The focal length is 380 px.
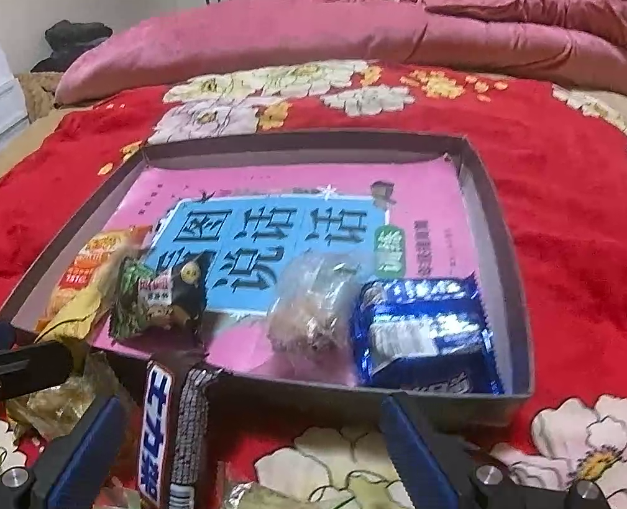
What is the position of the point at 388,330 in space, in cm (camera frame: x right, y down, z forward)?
(3.3, 3.3, 16.3)

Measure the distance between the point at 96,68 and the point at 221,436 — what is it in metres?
0.811

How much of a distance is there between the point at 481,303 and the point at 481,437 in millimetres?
65

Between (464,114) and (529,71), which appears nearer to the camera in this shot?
(464,114)

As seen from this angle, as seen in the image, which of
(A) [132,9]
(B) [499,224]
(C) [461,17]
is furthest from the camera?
(A) [132,9]

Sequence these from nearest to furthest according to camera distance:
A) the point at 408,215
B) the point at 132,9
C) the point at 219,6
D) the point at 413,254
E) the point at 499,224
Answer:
the point at 499,224
the point at 413,254
the point at 408,215
the point at 219,6
the point at 132,9

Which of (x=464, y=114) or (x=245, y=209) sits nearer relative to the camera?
(x=245, y=209)

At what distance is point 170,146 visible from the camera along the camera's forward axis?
1.128ft

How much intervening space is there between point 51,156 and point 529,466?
60.8 cm

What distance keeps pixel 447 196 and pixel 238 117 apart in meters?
0.244

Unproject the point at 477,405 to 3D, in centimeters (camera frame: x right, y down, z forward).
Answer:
(6.7, 5.7, 13.3)

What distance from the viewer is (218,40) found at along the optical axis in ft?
1.928

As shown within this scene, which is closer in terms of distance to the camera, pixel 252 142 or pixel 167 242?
pixel 167 242

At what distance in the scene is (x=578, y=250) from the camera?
210 millimetres

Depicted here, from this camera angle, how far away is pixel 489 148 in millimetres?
308

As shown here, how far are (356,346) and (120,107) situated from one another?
589 mm

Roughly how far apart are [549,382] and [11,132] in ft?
5.972

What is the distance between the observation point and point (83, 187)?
0.353 m

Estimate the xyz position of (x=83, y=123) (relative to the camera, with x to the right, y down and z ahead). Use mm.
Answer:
(-349, -218, 496)

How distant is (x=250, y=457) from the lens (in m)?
0.149

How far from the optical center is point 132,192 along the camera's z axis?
323mm

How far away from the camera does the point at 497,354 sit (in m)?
0.172

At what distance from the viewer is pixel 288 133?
0.323m
